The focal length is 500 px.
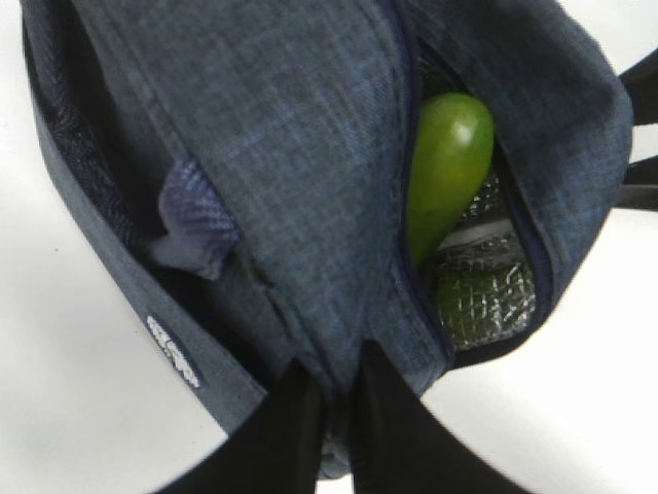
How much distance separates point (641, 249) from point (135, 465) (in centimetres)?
29.4

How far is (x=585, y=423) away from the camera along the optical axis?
0.835 feet

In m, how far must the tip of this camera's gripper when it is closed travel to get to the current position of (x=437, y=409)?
0.150

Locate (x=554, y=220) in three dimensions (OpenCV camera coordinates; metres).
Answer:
(0.063, -0.003, 0.142)

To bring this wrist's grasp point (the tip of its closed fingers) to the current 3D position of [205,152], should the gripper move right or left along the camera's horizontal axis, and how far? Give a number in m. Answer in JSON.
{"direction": "left", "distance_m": 0.026}

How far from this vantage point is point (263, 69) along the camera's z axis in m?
0.099

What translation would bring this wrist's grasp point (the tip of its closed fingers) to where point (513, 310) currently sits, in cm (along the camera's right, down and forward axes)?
(5.5, -1.0, 4.0)

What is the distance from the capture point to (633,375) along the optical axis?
0.875 ft

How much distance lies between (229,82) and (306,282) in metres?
0.041

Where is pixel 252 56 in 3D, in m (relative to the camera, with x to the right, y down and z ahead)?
(-0.015, -0.034, 0.099)

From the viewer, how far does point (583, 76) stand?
140mm

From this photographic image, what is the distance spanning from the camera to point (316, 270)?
0.317ft

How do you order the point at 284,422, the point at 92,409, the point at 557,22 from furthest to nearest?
1. the point at 92,409
2. the point at 557,22
3. the point at 284,422

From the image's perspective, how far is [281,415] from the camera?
0.083m

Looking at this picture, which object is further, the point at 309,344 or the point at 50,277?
the point at 50,277

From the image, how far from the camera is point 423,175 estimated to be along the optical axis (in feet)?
0.503

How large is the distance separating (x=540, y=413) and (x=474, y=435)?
37 millimetres

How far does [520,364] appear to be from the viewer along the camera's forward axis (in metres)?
0.264

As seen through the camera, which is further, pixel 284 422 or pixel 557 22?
pixel 557 22

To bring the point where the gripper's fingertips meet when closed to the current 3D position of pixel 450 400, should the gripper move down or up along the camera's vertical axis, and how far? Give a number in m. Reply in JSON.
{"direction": "down", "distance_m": 0.050}

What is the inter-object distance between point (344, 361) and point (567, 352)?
21.4cm

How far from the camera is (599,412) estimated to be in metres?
0.257

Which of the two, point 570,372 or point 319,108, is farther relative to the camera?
point 570,372

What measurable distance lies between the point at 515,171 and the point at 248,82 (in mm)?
91

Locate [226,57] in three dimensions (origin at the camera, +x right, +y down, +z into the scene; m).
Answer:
(-0.020, -0.033, 0.098)

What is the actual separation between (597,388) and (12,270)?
1.013 feet

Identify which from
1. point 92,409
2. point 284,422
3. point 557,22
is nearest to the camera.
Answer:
point 284,422
